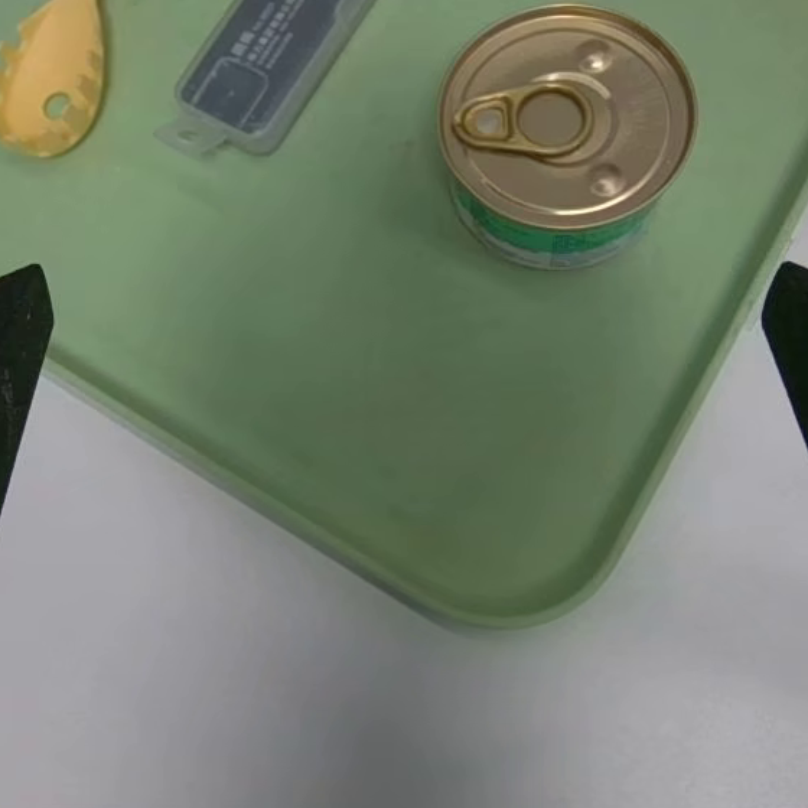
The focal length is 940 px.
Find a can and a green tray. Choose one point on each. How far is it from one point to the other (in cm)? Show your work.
Can: at (569, 93), depth ≈ 24.7 cm
Green tray: at (427, 396), depth ≈ 26.5 cm
Offset in the image plane ≈ 8.9 cm
Depth offset = 26.5 - 24.7 = 1.8 cm
Total distance = √(offset in the image plane² + depth offset²) = √(8.9² + 1.8²) = 9.1 cm
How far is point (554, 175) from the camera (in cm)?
24.2
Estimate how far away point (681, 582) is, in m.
0.242
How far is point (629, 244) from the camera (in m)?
0.267
